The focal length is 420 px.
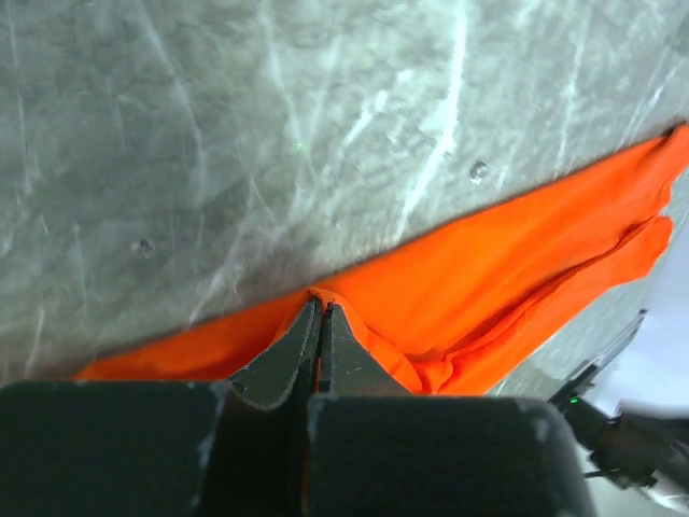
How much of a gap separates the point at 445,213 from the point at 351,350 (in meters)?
0.15

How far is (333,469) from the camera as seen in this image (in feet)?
0.10

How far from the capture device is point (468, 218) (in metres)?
0.25

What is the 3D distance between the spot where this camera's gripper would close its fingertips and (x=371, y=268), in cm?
6.6

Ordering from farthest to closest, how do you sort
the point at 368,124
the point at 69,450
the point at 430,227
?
the point at 430,227
the point at 368,124
the point at 69,450

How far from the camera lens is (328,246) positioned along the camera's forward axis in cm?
18.9

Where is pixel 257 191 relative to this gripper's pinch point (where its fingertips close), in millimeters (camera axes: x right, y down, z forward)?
(-25, -43, 4)

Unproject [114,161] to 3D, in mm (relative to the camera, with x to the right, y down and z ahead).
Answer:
(-65, -29, 119)

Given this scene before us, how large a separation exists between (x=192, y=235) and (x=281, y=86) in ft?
0.19

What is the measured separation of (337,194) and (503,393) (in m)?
0.38

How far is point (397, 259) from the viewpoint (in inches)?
8.60

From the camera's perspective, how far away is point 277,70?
13.7 cm

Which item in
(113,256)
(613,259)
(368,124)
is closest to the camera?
(113,256)

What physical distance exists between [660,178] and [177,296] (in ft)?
1.54

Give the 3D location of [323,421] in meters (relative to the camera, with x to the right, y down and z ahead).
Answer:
(-0.001, 0.012, 0.032)

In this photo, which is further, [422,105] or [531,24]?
[531,24]

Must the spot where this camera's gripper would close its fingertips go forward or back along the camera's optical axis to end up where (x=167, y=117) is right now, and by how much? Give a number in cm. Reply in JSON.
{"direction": "back", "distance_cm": 2.6}

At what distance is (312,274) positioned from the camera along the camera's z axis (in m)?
0.19

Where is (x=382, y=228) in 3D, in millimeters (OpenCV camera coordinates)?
(19, -16, 206)

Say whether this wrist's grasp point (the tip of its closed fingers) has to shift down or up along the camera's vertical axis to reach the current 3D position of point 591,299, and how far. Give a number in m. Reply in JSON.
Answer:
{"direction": "down", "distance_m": 0.027}

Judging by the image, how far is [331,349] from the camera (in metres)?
0.10

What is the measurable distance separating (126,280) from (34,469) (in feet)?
0.39

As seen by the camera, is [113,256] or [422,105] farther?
[422,105]

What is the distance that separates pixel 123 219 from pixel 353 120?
0.09 meters

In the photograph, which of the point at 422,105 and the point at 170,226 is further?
the point at 422,105

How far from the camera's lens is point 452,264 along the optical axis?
24.5cm

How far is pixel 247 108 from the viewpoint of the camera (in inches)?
5.37
